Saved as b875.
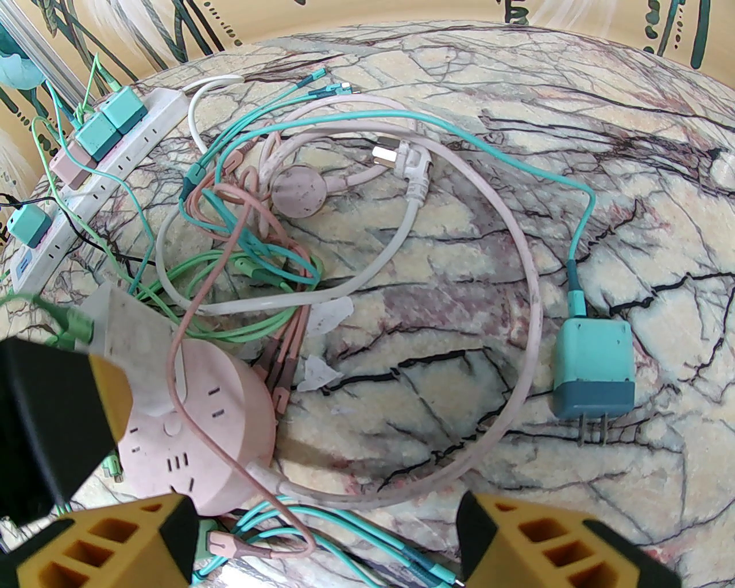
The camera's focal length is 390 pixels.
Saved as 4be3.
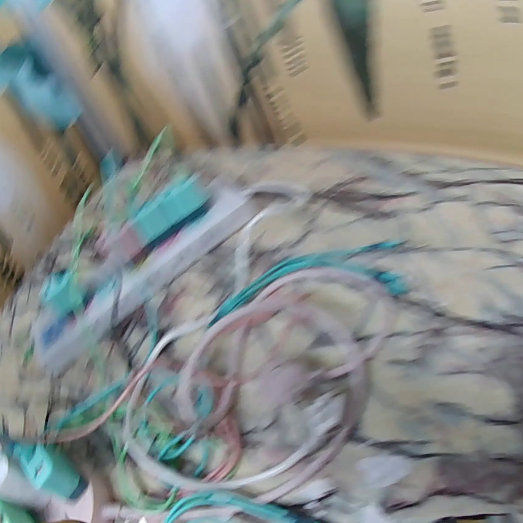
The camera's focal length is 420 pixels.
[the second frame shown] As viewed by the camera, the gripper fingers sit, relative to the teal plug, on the right.
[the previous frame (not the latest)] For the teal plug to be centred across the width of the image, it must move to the left.
